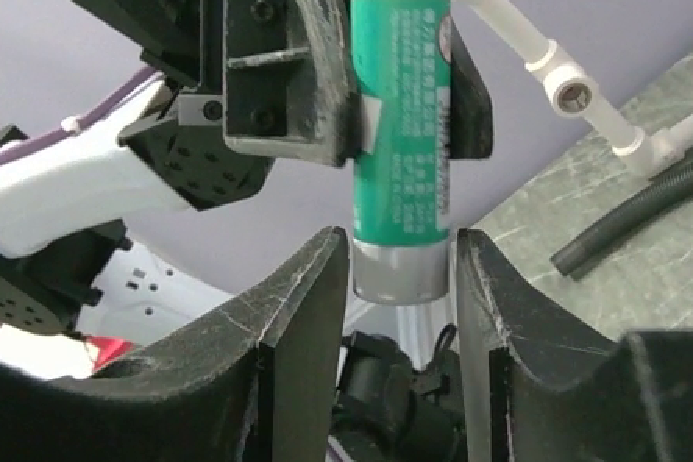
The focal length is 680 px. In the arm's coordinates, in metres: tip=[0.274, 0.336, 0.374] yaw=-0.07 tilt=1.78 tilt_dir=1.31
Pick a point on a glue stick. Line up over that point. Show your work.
Glue stick: at (398, 124)
Spot straight below the gripper: below the picture
Error right in the picture ~ 0.022 m
Error up in the picture ~ -0.004 m
Picture right, in the arm's axes = (cos(yaw), sin(yaw)) = (cos(-0.07), sin(-0.07)) = (0.998, -0.070)
Picture up, in the arm's axes = (-sin(yaw), cos(yaw)) = (0.070, 0.998)
Move = error right * picture right + error up * picture up = 0.022 * (0.998, -0.070) + (-0.004) * (0.070, 0.998) = (0.022, -0.006) m
New position = tip + move = (0.274, 0.336) + (0.022, -0.006) = (0.296, 0.330) m
Distance to move = sqrt(0.022**2 + (-0.006)**2) = 0.023 m
Lined up before the move (within 0.02 m)? 0.023 >= 0.02, so no
